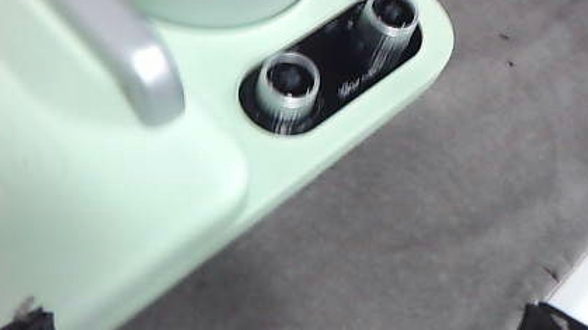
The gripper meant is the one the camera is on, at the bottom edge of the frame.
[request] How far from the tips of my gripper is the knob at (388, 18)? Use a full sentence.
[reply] The straight-line distance between the gripper tips and the knob at (388, 18) is 29.1 centimetres.
